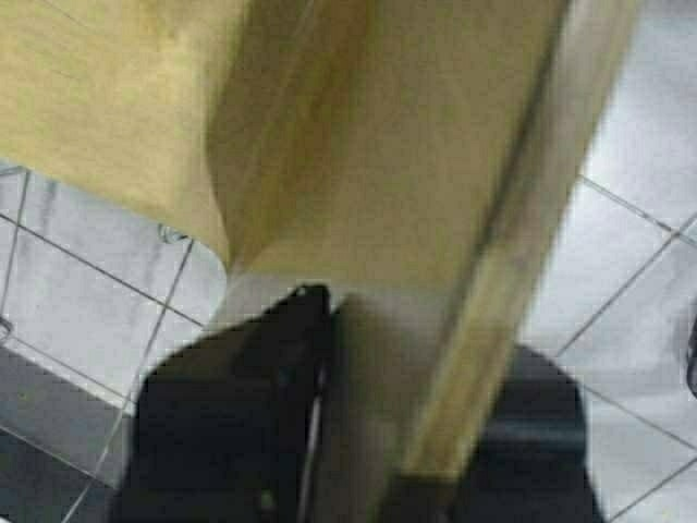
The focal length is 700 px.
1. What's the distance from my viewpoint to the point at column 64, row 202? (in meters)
1.058 m
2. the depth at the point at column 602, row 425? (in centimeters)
110.3 cm
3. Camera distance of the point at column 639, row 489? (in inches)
45.3 in
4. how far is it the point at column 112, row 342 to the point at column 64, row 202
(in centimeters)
27.9 cm
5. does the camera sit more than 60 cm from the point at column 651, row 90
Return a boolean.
True
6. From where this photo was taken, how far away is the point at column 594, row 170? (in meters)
0.901 m
